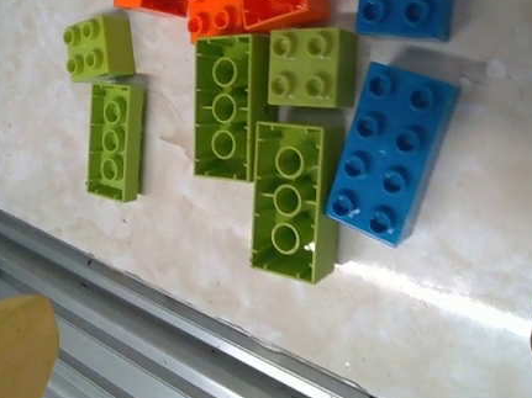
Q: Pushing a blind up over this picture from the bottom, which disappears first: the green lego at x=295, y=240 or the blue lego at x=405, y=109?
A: the green lego
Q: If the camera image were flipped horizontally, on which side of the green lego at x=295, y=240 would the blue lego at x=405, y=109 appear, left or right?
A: left
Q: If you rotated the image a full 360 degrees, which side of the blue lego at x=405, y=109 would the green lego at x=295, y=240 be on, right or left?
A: left
